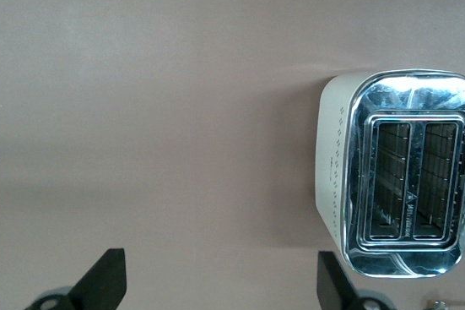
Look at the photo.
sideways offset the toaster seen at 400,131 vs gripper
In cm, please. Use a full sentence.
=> Measured sideways from the fingers, the position of the toaster seen at 400,131 is 18.9 centimetres to the right.
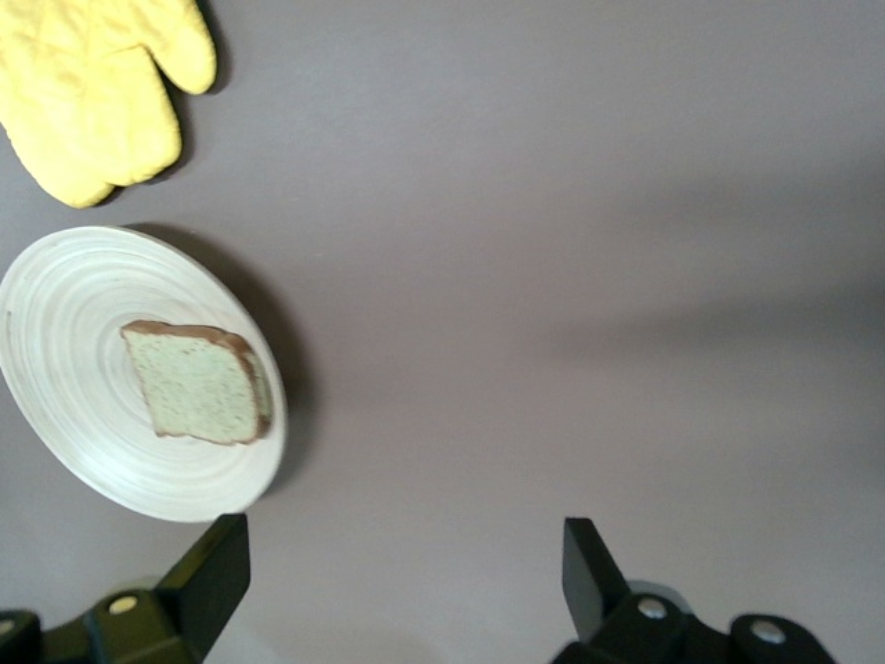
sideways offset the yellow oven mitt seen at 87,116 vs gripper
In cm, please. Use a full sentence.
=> Measured sideways from the fingers, the position of the yellow oven mitt seen at 87,116 is 26.4 centimetres to the left.
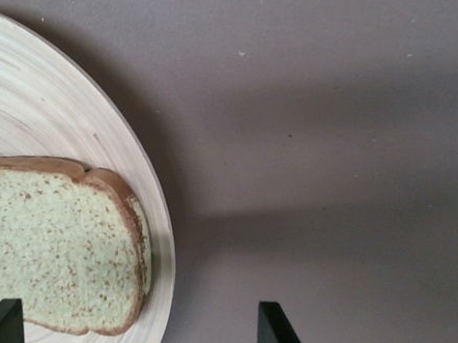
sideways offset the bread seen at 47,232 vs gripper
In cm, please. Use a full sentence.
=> Measured sideways from the fingers, the position of the bread seen at 47,232 is 5.8 centimetres to the left.
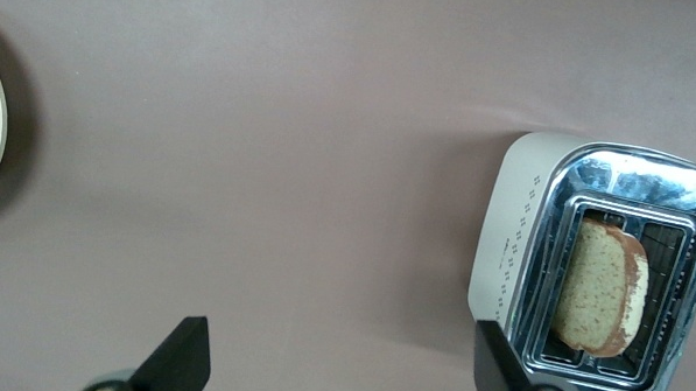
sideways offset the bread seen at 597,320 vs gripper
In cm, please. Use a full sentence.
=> Measured sideways from the fingers, the position of the bread seen at 597,320 is 18.8 centimetres to the right.
